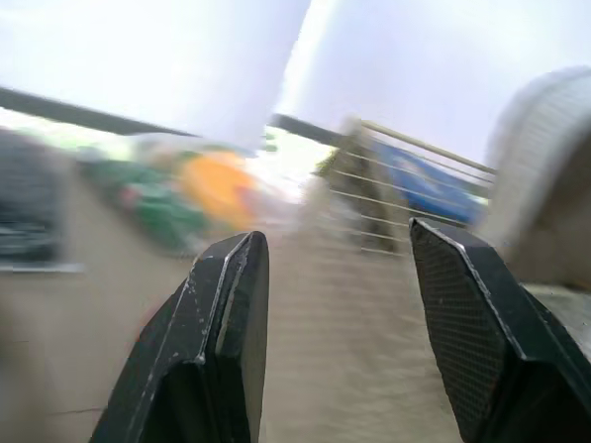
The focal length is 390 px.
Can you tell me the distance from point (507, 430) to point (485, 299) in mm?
21

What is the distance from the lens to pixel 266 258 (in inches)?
3.57

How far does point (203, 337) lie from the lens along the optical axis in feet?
0.197

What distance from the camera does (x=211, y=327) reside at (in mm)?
62

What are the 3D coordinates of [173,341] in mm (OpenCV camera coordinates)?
(-19, 18, 61)

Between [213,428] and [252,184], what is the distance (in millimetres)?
463

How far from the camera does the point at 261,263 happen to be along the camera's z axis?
0.083m

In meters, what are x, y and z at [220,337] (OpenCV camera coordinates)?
(-0.012, 0.018, 0.061)

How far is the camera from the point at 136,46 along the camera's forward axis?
22.76 inches

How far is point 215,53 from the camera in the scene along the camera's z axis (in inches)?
25.02

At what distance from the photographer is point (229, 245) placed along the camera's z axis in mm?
81

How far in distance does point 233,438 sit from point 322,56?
78.8cm

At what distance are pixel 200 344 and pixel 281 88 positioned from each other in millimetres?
727

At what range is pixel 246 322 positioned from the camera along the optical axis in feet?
0.214

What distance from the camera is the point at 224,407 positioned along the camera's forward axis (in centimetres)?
6.1

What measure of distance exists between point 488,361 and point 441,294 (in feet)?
0.070

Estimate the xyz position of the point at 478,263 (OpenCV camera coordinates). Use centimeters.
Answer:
(3.3, 0.8, 7.1)
